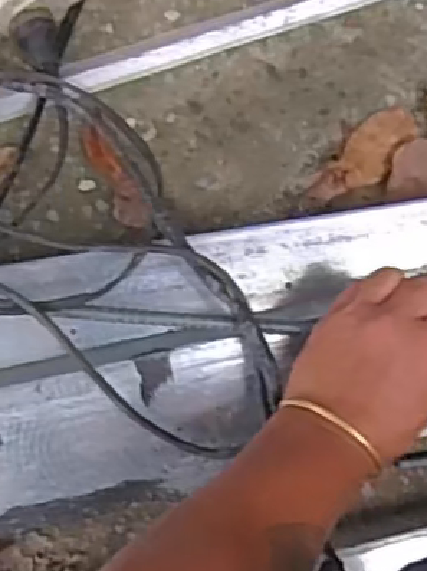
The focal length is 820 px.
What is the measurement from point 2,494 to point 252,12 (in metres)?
0.42

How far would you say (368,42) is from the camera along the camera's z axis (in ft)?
2.20

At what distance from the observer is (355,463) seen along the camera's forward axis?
46.0cm

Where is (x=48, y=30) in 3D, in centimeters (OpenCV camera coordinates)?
(-12.7, -19.5, 63.1)

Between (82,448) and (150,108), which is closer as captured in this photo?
(82,448)

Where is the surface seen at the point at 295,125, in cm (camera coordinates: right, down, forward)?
(6.6, -12.8, 67.0)

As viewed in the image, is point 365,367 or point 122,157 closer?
point 365,367

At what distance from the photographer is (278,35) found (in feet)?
2.19

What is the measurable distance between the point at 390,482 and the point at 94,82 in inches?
15.13

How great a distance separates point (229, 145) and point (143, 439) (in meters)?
0.26

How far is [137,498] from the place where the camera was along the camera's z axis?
546 mm

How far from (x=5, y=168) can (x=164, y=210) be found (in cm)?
12.7

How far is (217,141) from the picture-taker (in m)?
0.66

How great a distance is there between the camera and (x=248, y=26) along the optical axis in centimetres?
67.0

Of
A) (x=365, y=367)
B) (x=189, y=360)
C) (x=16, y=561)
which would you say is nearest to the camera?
(x=365, y=367)

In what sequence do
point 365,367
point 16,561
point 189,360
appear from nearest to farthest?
1. point 365,367
2. point 189,360
3. point 16,561

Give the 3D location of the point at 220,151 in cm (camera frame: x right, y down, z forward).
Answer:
(0.5, -10.7, 66.4)

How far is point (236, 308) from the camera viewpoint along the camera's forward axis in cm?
52.8

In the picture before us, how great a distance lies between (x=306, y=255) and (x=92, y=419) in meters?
0.19

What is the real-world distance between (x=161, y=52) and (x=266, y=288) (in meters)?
0.22

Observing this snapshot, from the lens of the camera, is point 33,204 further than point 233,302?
Yes

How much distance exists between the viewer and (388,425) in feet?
1.59

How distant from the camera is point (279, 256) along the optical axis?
23.48 inches
